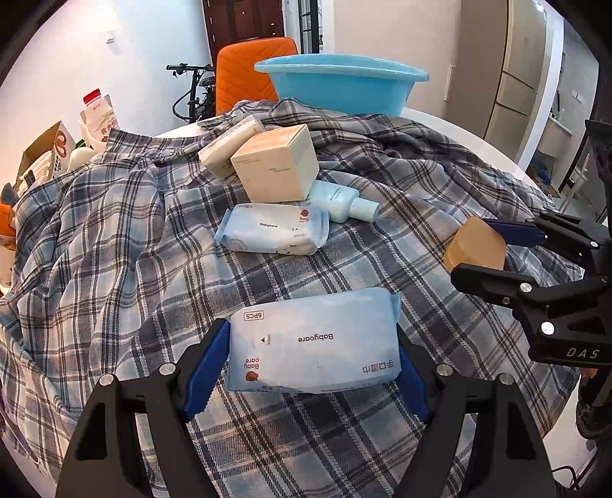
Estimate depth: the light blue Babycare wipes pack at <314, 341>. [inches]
about 3.8 in
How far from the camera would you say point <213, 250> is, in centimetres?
about 19.4 cm
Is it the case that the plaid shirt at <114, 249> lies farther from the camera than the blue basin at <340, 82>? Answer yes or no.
no
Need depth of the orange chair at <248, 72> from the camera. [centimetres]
about 76.2 cm
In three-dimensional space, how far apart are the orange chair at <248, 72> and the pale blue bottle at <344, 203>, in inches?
about 38.7 in
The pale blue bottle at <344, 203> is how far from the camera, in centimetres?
about 20.4 cm
